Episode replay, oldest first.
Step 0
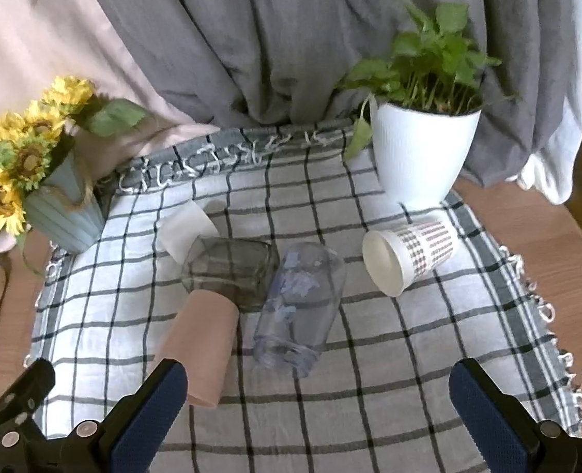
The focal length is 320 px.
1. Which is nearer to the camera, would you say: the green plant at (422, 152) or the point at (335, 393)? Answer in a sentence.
The point at (335, 393) is closer.
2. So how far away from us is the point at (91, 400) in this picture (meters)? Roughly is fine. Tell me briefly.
About 0.30 meters from the camera.
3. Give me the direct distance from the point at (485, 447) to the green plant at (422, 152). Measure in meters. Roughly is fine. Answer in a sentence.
I get 0.33 meters.
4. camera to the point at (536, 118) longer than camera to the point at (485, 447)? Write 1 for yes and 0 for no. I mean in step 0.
1
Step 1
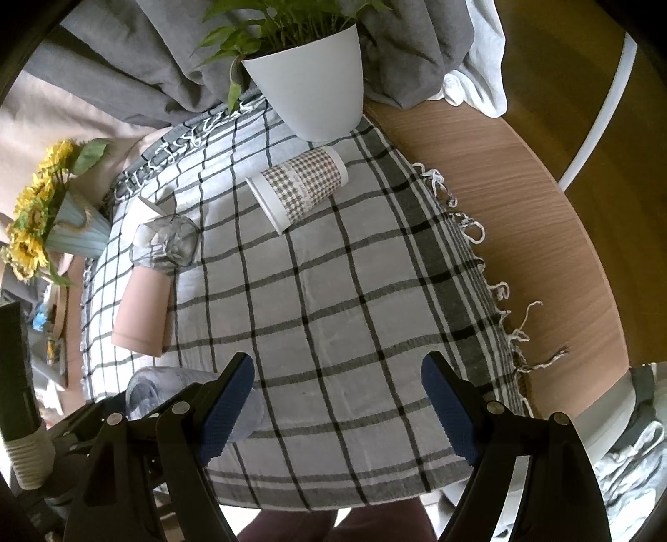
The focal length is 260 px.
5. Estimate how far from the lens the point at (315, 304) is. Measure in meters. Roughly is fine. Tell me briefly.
Close to 0.25 meters.
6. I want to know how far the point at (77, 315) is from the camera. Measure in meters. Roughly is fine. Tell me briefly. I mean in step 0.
About 0.38 meters.
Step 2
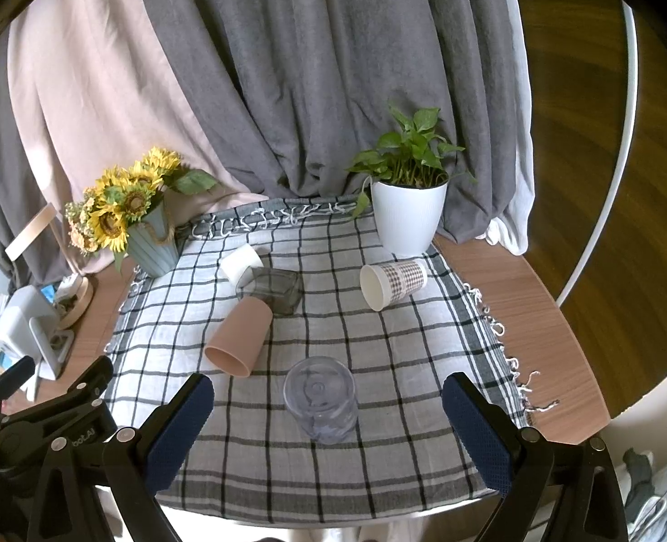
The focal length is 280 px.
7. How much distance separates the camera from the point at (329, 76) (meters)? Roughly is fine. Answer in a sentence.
Its depth is about 0.41 meters.
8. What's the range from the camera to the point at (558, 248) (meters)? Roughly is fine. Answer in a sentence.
It's about 0.40 meters away.
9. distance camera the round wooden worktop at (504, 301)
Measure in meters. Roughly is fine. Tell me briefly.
0.43 meters.
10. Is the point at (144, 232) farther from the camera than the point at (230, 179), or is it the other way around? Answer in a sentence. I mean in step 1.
I'd go with the point at (230, 179).
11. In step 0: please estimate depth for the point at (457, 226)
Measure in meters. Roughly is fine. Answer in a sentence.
The point at (457, 226) sits about 0.38 meters away.
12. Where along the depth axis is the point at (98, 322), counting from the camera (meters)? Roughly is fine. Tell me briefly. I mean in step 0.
Depth: 0.37 meters.
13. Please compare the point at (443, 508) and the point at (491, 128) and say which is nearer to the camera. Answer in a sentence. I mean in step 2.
I'd say the point at (443, 508).
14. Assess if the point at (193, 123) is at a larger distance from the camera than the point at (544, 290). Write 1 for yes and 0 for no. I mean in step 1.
1
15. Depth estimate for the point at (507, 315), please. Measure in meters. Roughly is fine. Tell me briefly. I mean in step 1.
Roughly 0.20 meters.
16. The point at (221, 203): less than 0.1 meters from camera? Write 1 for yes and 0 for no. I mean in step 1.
0
